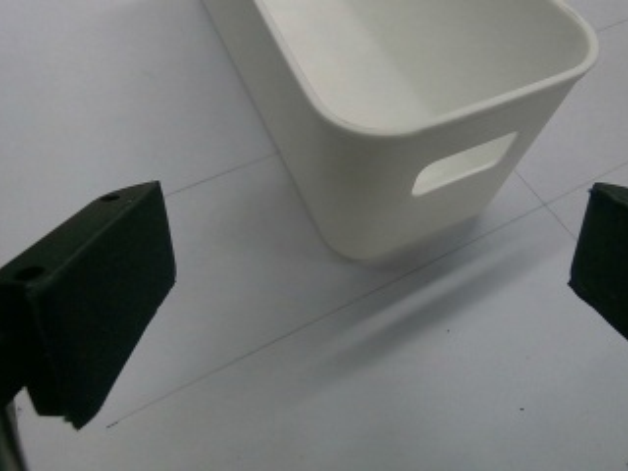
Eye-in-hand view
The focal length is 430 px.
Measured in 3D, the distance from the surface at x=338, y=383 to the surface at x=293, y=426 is 2.4 cm.
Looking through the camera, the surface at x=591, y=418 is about 16.0 cm away.
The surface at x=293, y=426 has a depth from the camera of 16.7 cm.
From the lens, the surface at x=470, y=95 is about 19.9 cm away.
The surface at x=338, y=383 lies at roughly 17.3 cm from the camera.
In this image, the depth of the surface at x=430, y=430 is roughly 16.2 cm.
